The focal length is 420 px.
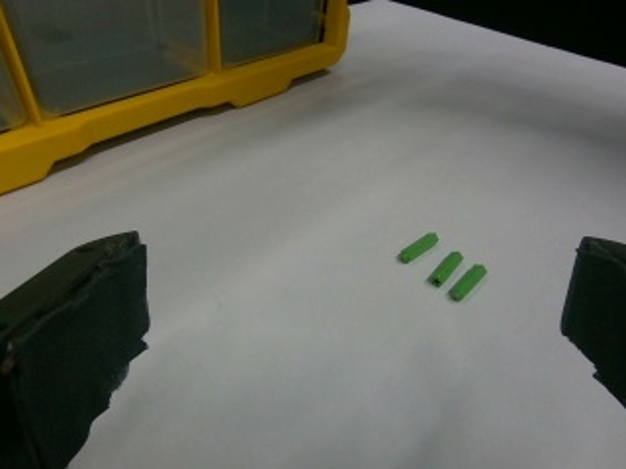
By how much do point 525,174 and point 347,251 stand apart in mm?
154

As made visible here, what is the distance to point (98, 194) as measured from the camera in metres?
0.222

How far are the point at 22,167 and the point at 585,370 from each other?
27.9 centimetres

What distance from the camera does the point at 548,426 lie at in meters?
0.151

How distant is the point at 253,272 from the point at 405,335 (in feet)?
0.237

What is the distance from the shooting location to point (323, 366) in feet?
0.527

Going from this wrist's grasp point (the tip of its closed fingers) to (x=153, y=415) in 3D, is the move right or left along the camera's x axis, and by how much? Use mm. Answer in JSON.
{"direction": "left", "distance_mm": 63}

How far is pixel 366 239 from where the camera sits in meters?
0.218

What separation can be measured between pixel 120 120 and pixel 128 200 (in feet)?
0.194

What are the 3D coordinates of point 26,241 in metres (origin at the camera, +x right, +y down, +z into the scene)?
(-0.131, 0.003, 0.192)

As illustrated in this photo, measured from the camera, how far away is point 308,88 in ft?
1.160

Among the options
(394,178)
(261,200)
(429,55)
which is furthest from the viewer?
(429,55)

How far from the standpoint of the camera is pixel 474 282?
198mm

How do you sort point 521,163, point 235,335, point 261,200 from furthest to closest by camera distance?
point 521,163
point 261,200
point 235,335

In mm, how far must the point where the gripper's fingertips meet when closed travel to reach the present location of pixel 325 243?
100

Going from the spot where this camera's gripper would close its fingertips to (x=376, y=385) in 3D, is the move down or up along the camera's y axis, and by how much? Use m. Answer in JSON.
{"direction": "down", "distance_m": 0.050}

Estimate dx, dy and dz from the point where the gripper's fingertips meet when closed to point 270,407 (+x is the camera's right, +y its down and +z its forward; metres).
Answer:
(-0.025, 0.053, 0.034)

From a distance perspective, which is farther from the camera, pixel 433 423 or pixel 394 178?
pixel 394 178

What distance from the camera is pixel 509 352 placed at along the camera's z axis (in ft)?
0.572

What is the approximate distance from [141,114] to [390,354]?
20.3 centimetres

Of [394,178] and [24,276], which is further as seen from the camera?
[394,178]

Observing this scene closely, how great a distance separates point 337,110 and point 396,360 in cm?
21.8

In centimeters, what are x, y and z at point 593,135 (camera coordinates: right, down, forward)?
(22.9, -8.0, 34.2)

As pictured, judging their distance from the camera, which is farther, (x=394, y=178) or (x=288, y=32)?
(x=288, y=32)

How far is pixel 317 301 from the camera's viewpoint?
0.184 m

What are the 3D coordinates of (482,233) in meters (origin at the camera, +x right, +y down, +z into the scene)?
(0.093, -0.001, 0.232)

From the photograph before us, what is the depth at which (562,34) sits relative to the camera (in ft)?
1.962
